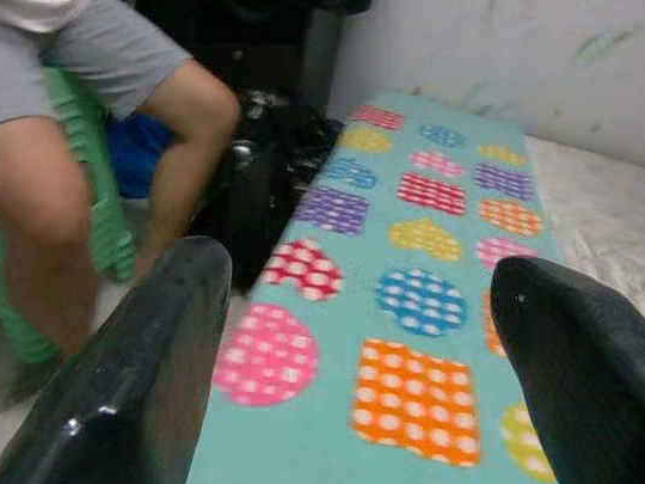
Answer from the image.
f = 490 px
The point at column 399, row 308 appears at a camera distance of 0.594 meters.
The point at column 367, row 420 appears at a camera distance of 0.451 meters.
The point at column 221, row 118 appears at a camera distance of 0.889 meters.
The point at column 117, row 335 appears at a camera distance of 0.065 meters.
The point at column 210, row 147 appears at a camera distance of 0.906 meters.
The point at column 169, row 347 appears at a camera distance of 0.065 meters.
